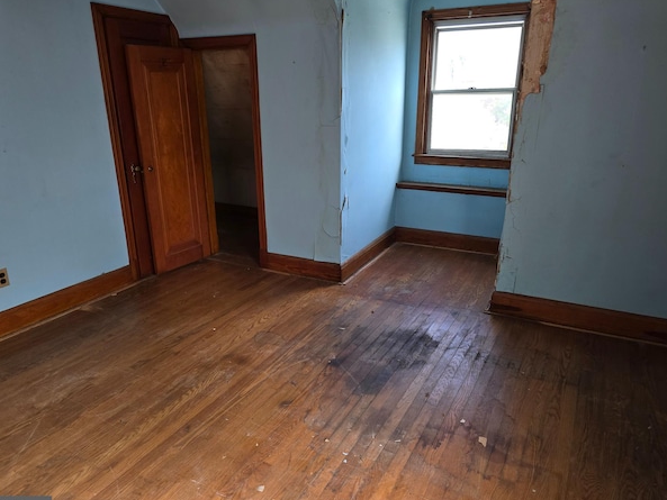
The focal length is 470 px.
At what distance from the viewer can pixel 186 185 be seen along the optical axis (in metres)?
4.16

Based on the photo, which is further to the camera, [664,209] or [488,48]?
[488,48]

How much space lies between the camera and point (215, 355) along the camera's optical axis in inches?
110

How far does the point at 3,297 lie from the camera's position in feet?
9.79

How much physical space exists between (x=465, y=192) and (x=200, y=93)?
2628 mm

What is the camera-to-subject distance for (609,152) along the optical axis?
2.85m

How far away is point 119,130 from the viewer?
3602 mm

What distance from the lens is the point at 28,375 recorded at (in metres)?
2.60

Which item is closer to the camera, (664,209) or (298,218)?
(664,209)

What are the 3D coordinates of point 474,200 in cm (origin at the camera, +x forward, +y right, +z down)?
(461, 137, -48)

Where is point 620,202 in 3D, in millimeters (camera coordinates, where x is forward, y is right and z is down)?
(2892, 1739, -286)

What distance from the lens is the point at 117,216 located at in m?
3.69

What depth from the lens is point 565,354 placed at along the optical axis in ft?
9.26

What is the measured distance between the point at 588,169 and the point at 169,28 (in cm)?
336

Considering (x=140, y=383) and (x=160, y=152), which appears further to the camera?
(x=160, y=152)

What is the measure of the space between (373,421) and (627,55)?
2455mm

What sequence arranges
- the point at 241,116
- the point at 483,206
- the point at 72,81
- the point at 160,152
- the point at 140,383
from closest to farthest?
1. the point at 140,383
2. the point at 72,81
3. the point at 160,152
4. the point at 483,206
5. the point at 241,116

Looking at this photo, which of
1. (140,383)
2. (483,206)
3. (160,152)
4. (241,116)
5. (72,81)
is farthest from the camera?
(241,116)

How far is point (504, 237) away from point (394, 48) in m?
2.10

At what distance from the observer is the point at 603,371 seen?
2.66m

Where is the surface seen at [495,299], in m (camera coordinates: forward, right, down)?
(3.34, 1.14, 0.35)

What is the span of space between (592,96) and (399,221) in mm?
2408

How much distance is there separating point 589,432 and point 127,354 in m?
2.51
